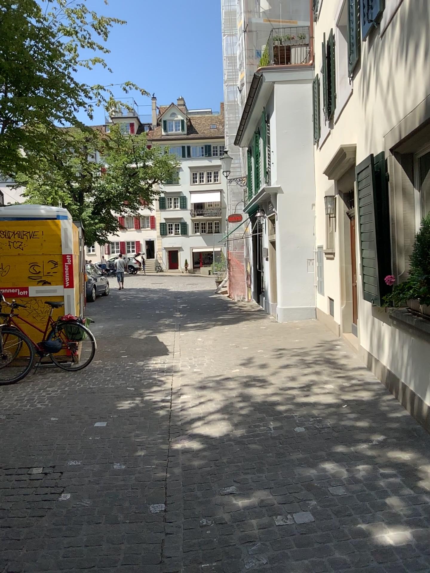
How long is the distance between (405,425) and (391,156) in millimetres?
2439

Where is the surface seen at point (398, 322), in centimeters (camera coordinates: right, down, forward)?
(160, 33, 420)

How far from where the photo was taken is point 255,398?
4957mm

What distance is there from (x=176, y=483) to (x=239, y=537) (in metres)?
0.77

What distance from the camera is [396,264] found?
4660 millimetres

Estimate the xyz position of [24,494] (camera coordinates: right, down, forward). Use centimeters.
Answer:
(-125, 138, 314)

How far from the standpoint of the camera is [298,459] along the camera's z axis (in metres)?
3.46

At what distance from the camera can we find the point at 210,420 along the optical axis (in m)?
4.42

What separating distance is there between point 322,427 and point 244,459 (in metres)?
0.83

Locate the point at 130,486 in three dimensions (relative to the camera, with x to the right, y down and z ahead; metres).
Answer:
(-0.59, 1.37, 3.25)

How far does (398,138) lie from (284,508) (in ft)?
10.1

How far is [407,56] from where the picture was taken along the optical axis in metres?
3.79

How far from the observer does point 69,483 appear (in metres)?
3.30

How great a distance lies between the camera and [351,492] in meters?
2.93

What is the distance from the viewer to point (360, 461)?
3.34 metres

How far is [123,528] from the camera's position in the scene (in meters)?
2.75

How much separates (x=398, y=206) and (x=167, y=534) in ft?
11.6
